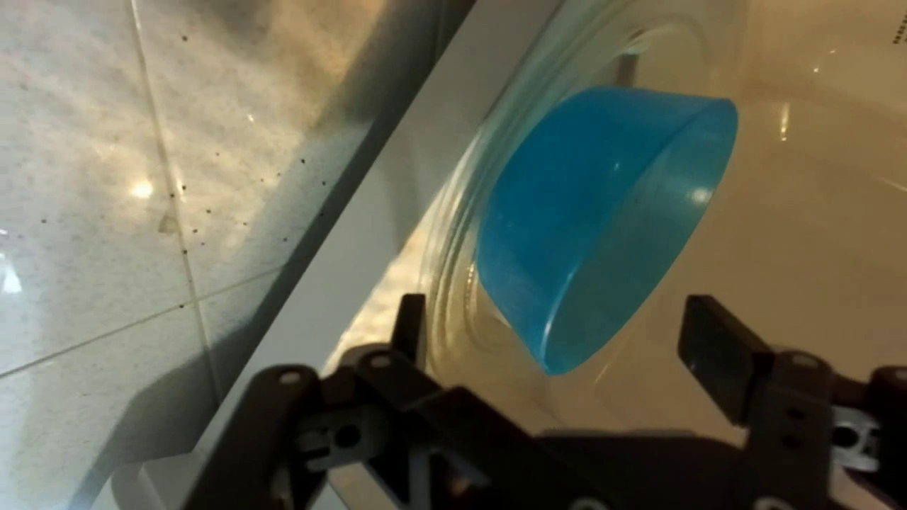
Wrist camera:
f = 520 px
Work out how far the blue bowl is from the camera's viewpoint.
A: 16.2 centimetres B: 10.7 centimetres
A
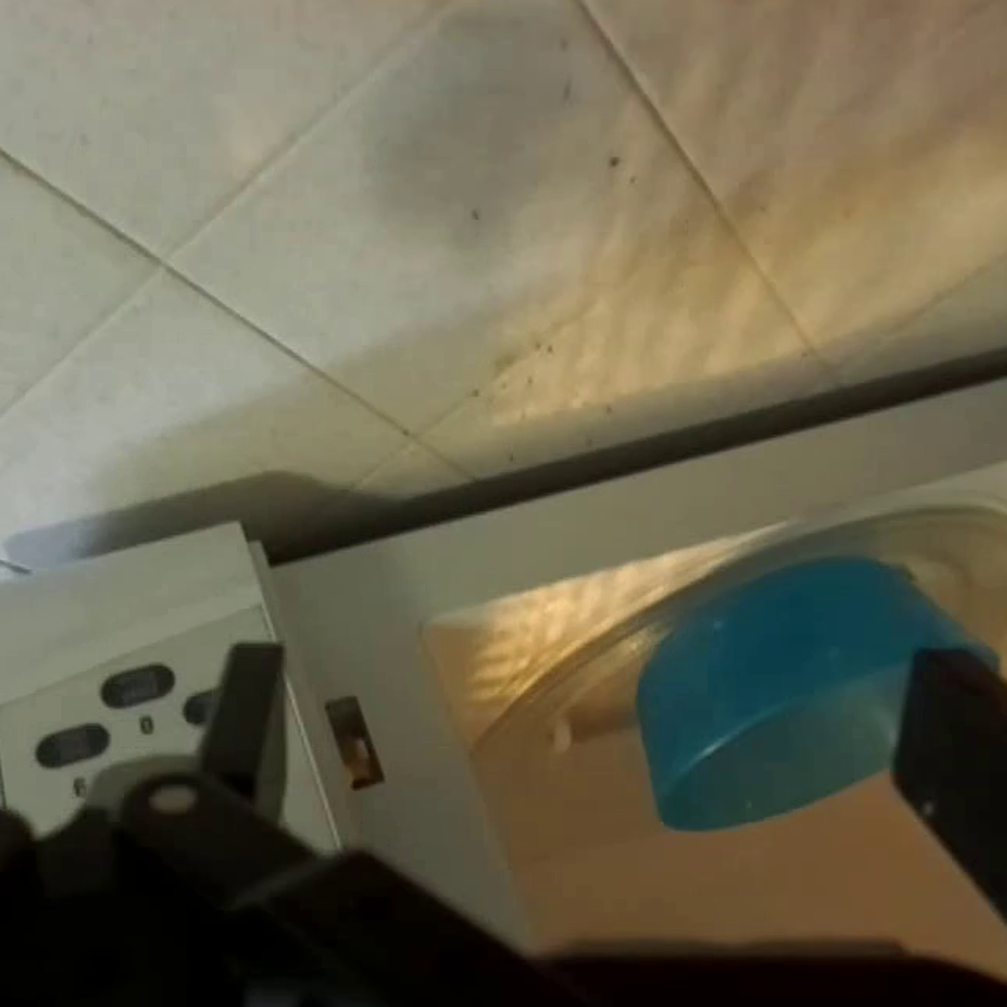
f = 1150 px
Work out how far the blue bowl is from the camera's viewpoint.
A: 15.6 centimetres B: 33.9 centimetres C: 7.2 centimetres D: 3.3 centimetres
B
